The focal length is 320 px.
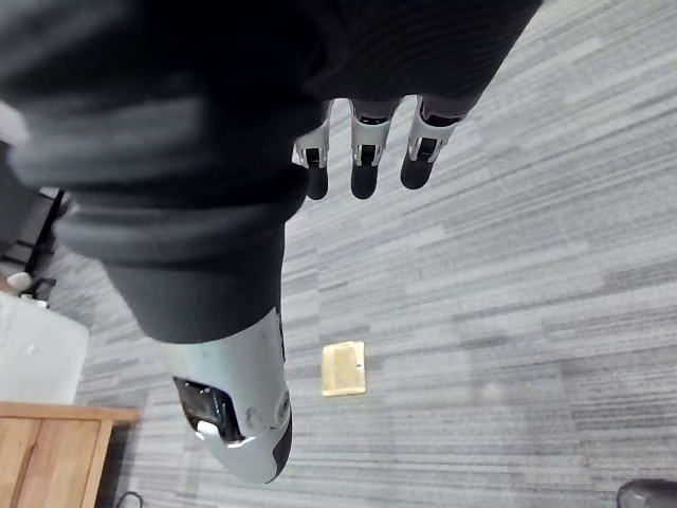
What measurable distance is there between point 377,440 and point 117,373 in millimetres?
1309

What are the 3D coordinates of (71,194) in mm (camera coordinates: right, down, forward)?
(-42, -12, 51)

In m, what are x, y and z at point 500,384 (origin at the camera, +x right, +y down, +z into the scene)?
(0.304, 0.211, 0.564)

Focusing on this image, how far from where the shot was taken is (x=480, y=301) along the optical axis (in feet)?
2.087

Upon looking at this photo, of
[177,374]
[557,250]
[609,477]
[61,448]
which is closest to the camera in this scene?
[177,374]

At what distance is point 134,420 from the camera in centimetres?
118.9

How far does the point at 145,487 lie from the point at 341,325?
2.777ft

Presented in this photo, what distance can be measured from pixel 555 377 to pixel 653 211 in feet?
1.081

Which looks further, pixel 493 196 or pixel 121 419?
pixel 121 419

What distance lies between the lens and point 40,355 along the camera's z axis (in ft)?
4.474

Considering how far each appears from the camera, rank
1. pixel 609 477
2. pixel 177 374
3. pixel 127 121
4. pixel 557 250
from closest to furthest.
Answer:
pixel 127 121 < pixel 177 374 < pixel 609 477 < pixel 557 250

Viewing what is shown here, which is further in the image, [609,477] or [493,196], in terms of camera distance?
[493,196]

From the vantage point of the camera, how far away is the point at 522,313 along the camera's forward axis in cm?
58.8

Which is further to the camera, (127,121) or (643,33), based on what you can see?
(643,33)

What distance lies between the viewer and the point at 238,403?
0.225 feet

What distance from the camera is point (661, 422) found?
0.438 m

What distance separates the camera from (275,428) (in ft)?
0.252

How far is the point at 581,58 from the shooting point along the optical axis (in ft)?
2.373

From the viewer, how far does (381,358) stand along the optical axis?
2.337 ft

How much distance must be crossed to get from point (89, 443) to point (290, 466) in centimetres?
68.5

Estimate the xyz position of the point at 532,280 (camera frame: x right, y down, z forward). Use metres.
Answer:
(0.384, 0.029, 0.601)

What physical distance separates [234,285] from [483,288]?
0.672m

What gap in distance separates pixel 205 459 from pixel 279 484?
0.292 metres
